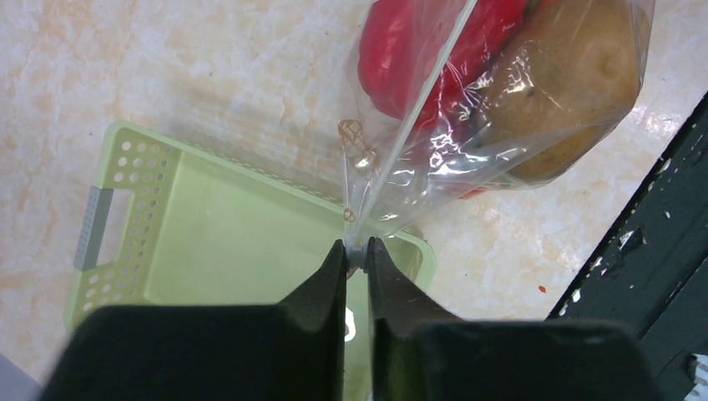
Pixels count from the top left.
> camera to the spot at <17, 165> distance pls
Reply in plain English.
Measured from the camera, the spot at <17, 165> is 44 centimetres away.
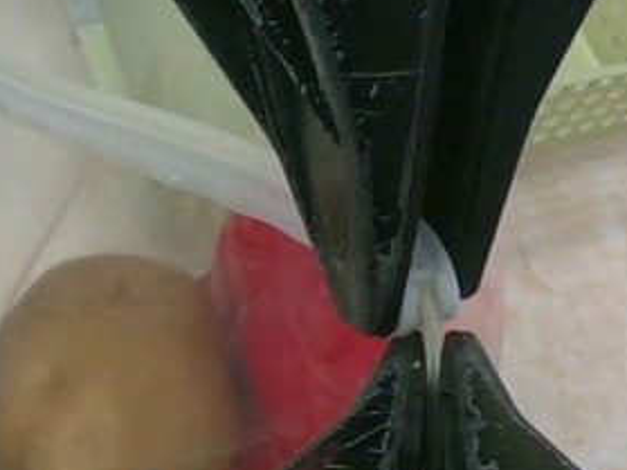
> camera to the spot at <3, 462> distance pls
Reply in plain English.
Measured from the camera, the spot at <3, 462> is 23 centimetres away.
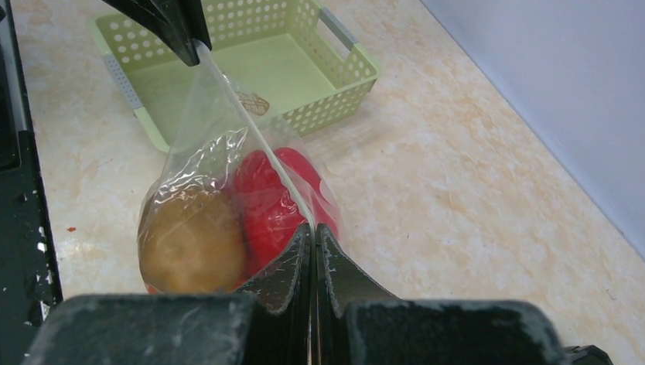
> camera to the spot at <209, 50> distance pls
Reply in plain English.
Measured from the camera, the spot at <209, 50> is 22 centimetres away.
